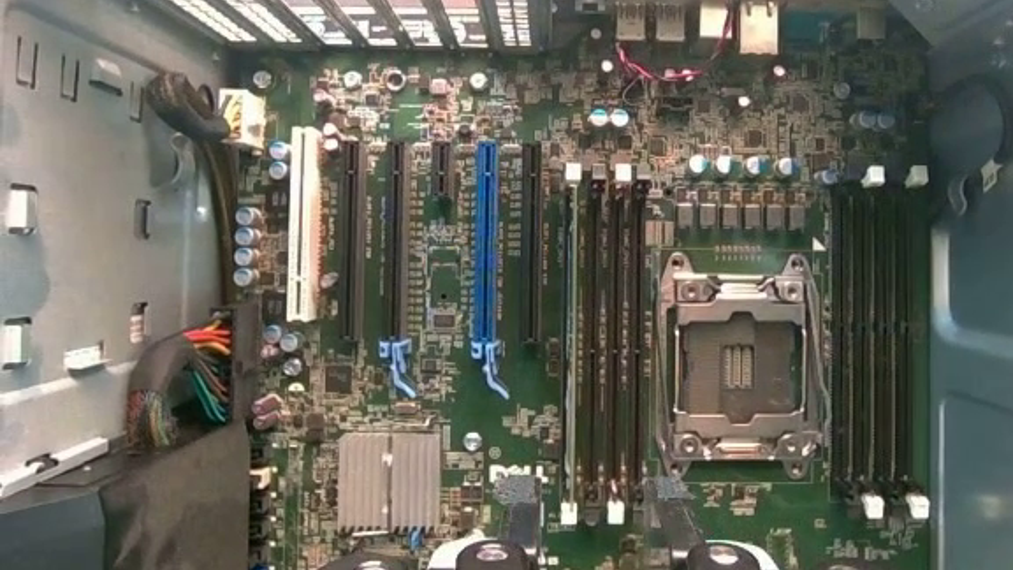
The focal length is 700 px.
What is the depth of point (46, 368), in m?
0.21
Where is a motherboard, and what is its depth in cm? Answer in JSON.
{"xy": [560, 270], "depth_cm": 32.0}
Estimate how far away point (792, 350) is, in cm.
31.9
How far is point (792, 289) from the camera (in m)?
0.32
